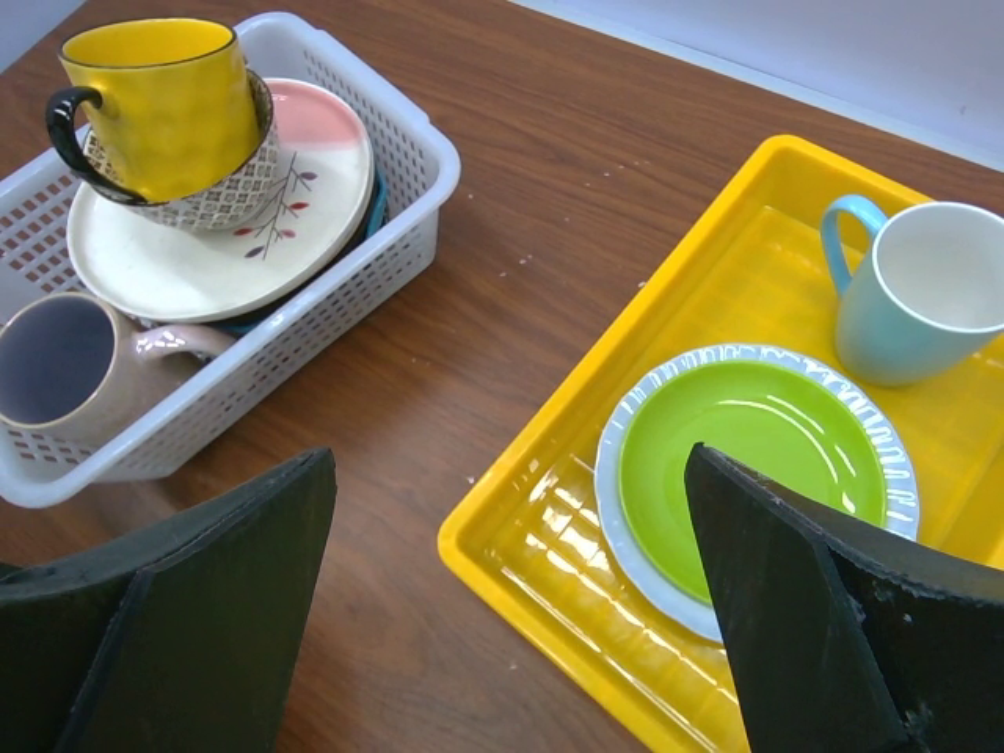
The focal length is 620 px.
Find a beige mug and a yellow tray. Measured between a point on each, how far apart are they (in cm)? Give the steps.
Beige mug: pixel (71, 369), depth ≈ 36.8 cm
Yellow tray: pixel (532, 534), depth ≈ 40.2 cm
Offset in the image plane ≈ 29.9 cm
Depth offset = 40.2 − 36.8 = 3.4 cm
Distance = √(offset in the image plane² + depth offset²) = √(29.9² + 3.4²) = 30.1 cm
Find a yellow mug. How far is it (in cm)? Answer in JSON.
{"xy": [165, 102], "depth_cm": 31.1}
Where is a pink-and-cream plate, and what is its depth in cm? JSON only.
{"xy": [269, 250], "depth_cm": 39.2}
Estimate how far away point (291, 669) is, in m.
0.121
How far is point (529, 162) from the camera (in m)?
0.529
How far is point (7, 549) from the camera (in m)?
0.453
